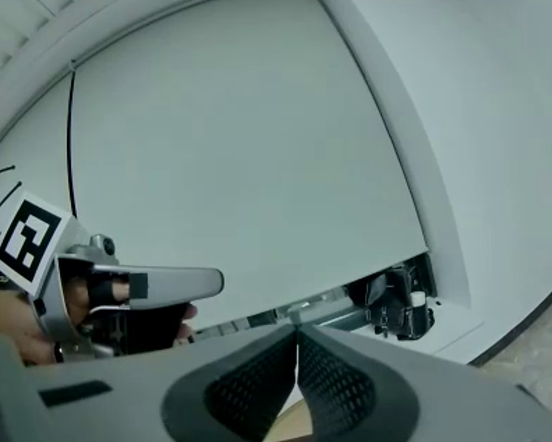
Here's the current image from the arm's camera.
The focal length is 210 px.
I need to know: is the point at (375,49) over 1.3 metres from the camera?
nope
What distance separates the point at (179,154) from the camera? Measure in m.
The point at (179,154) sits about 0.925 metres away.
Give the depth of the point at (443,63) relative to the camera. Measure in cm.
68.1 centimetres, roughly.
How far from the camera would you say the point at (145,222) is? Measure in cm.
Close to 92.0 centimetres.
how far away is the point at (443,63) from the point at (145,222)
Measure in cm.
roughly 160.1 centimetres
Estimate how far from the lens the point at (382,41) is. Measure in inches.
It's about 27.6 inches away.
